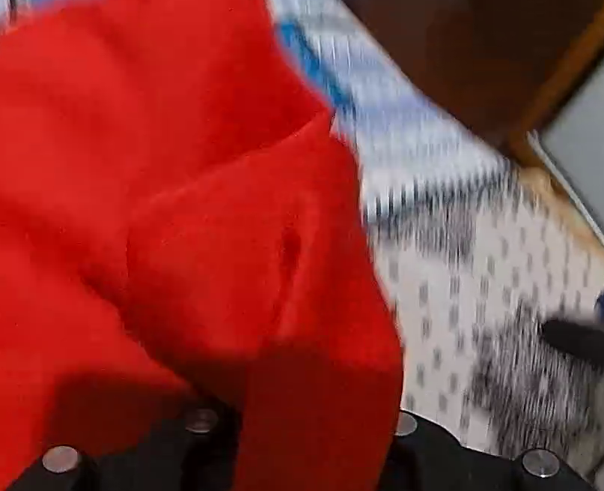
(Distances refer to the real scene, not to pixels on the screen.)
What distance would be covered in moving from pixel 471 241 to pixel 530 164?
3.207 feet

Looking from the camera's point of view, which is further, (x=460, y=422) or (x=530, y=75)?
(x=530, y=75)

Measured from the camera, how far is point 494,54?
1535 millimetres

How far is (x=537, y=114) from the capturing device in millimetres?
1012

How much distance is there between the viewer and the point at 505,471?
0.069m

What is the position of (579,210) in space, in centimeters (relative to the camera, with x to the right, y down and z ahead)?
(70.7, -8.1, 101.2)

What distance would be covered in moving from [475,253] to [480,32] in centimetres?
169.7

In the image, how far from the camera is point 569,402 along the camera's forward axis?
0.746 feet

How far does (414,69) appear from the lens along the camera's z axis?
4.181 ft

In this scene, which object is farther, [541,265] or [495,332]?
[541,265]

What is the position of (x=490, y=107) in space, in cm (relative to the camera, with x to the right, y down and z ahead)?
(59.3, -42.7, 130.5)

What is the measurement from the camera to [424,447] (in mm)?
71

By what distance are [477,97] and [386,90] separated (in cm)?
109.6

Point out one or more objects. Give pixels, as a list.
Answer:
- large red garment (66,215)

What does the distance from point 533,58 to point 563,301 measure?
5.648 ft

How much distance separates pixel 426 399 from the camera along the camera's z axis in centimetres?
21.0

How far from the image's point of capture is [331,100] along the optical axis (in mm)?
347

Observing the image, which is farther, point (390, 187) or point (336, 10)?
point (336, 10)
